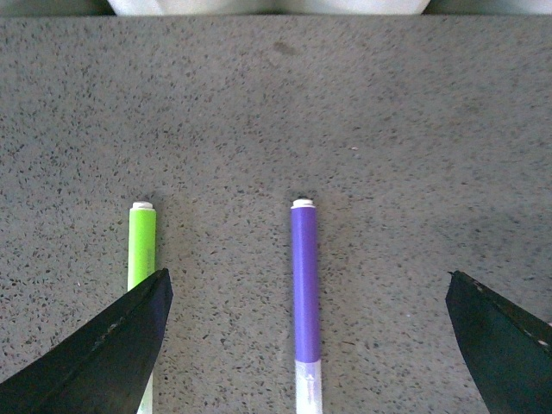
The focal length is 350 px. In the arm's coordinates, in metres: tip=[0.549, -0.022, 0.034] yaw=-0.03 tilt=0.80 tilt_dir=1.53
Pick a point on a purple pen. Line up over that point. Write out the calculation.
Purple pen: pixel (304, 294)
Going straight down, the gripper lands at: (284, 296)
Gap right in the image ≈ 0.012 m
Gap up in the image ≈ 0.000 m
Image right, in the arm's axes = (cos(yaw), sin(yaw)) = (cos(-0.03), sin(-0.03)) = (1.000, -0.030)
Image up, in the arm's axes = (-sin(yaw), cos(yaw)) = (0.030, 1.000)
Move = gap right · image right + gap up · image up = 0.012 · (1.000, -0.030) + 0.000 · (0.030, 1.000) = (0.012, 0.000) m
Target = tip + move = (0.549, -0.022) + (0.012, 0.000) = (0.561, -0.022) m
Distance to move = √(0.012² + 0.000²) = 0.012 m
Lined up already (within 0.02 m)? 0.012 < 0.02, so yes
